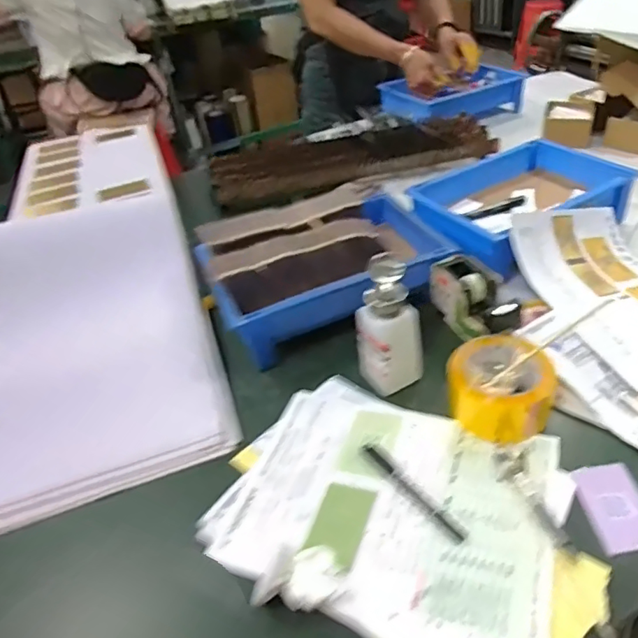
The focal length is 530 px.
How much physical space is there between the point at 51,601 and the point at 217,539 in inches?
8.91

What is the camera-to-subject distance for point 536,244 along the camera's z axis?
674 mm

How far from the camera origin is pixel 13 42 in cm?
234.4

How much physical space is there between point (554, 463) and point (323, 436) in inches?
9.46

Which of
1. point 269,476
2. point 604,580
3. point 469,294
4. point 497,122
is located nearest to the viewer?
point 604,580

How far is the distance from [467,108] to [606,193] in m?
0.607

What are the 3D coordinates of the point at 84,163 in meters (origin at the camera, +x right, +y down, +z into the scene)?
(-0.456, -0.307, 1.131)

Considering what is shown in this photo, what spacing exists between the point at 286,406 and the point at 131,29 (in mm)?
2217

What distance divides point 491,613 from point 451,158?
0.873 meters

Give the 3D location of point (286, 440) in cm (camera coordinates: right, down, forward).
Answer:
(-3.2, 13.1, 58.3)

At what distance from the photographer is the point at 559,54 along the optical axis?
1.492m

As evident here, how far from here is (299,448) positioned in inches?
22.51

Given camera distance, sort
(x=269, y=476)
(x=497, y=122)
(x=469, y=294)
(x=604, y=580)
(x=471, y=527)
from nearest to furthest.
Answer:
1. (x=604, y=580)
2. (x=471, y=527)
3. (x=269, y=476)
4. (x=469, y=294)
5. (x=497, y=122)

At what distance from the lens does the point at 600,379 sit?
1.833 feet

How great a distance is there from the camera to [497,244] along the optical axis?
2.319 feet

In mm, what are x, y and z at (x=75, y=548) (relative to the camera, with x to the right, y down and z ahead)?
(-253, 243, 600)

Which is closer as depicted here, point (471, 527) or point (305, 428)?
point (471, 527)

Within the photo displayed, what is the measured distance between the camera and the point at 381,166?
108.8 centimetres

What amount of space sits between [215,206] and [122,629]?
70.7 cm

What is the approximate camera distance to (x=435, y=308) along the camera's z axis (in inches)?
27.61

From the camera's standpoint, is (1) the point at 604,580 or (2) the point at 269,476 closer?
(1) the point at 604,580

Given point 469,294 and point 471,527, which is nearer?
point 471,527

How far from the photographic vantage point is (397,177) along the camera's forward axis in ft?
3.377
